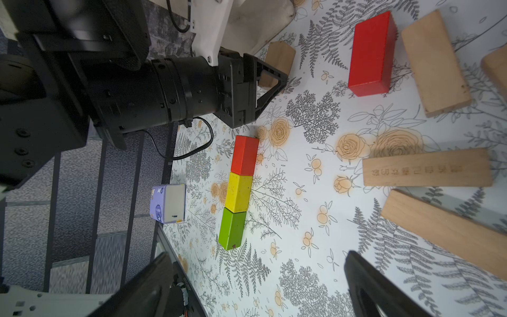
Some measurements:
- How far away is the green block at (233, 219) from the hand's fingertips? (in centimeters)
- It measures 21.0 centimeters.
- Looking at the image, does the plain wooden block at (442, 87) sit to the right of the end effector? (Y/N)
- Y
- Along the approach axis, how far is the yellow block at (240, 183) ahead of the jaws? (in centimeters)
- 18.3 centimeters more.
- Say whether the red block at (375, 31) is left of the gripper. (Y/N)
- N
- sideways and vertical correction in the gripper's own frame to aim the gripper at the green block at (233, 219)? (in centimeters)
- The sideways and vertical offset from the gripper's axis to the green block at (233, 219) is 4.0 centimeters to the left and 12.9 centimeters down.
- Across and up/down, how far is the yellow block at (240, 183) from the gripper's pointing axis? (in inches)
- Aligning the claw with the yellow block at (240, 183) in the gripper's own frame takes 1.1 inches to the left and 3.0 inches down.
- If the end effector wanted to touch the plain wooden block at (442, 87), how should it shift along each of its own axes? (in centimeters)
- Move the gripper 14.1 centimeters to the right, 7.4 centimeters up and 8.2 centimeters forward.
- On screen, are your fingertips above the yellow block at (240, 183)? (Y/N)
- N.
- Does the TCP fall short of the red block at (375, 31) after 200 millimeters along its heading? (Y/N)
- N
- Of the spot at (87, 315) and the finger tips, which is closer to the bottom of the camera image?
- The spot at (87, 315) is nearer the bottom of the camera image than the finger tips.
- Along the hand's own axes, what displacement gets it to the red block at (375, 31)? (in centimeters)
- Using the gripper's own axes, the move from the fingertips to the red block at (375, 31) is 10.6 centimeters to the right, 11.3 centimeters up and 12.9 centimeters forward.
